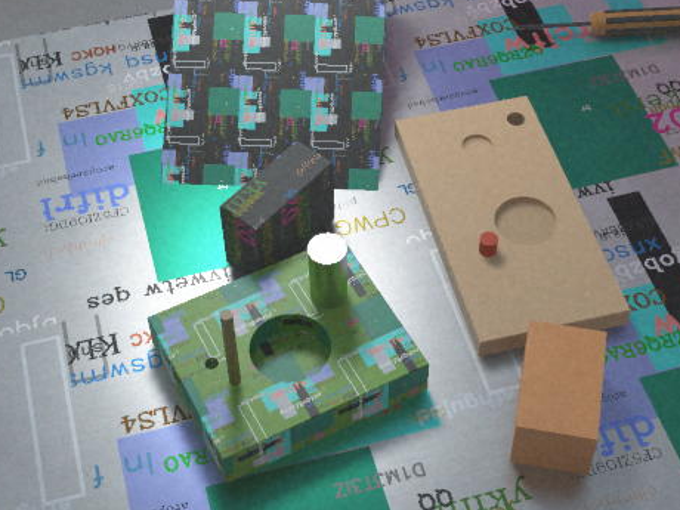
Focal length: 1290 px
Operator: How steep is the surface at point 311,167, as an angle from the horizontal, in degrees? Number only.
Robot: 1
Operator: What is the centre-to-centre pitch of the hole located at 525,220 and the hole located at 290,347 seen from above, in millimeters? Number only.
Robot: 185
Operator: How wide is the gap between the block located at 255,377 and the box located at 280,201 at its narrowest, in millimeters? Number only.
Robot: 7
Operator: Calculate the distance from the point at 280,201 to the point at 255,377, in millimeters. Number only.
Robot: 114
